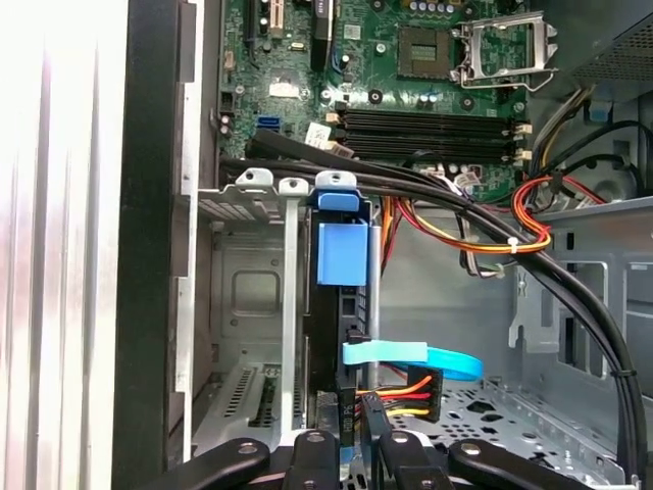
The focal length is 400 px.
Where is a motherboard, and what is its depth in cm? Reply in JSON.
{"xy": [361, 68], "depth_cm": 31.7}
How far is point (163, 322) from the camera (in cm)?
14.9
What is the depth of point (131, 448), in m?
0.147
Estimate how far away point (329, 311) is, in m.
0.175
